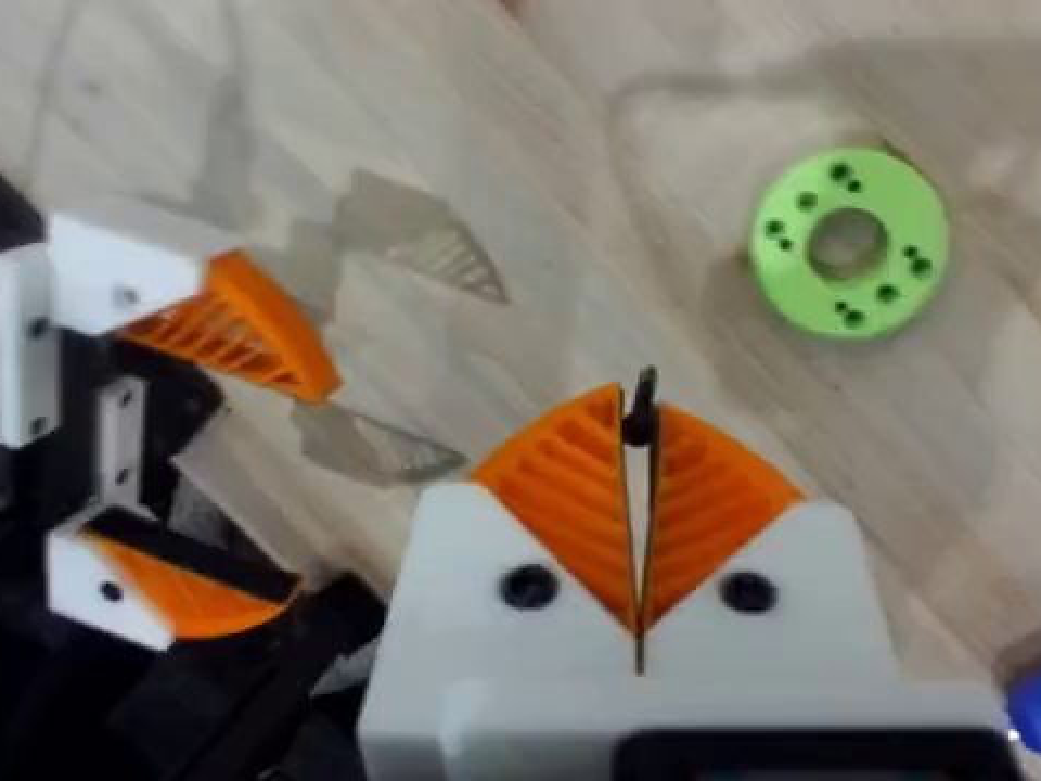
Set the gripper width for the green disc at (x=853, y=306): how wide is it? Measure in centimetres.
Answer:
8.8 cm
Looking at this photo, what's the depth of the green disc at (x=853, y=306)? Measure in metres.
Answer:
0.380 m
